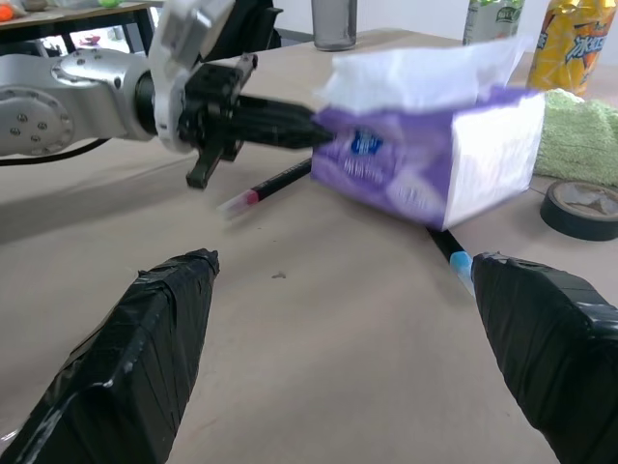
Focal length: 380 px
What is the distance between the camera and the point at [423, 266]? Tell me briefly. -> About 0.231 metres from the camera.
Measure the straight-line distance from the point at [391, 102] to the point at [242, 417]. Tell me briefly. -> Around 0.184 metres.
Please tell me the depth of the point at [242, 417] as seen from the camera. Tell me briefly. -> It's about 0.162 metres away.
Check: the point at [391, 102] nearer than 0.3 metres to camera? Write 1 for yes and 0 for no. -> 1
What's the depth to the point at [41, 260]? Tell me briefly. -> The depth is 0.257 metres.
